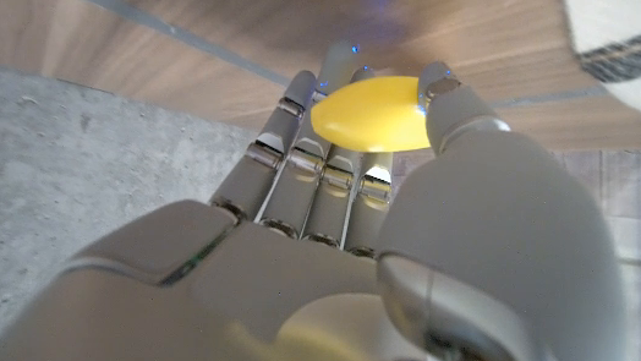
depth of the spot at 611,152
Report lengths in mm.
357mm.
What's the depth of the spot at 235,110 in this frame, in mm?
357mm.
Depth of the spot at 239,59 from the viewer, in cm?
20.7cm.
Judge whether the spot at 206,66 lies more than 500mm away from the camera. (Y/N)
N.
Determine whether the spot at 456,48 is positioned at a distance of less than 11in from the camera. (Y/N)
Y.
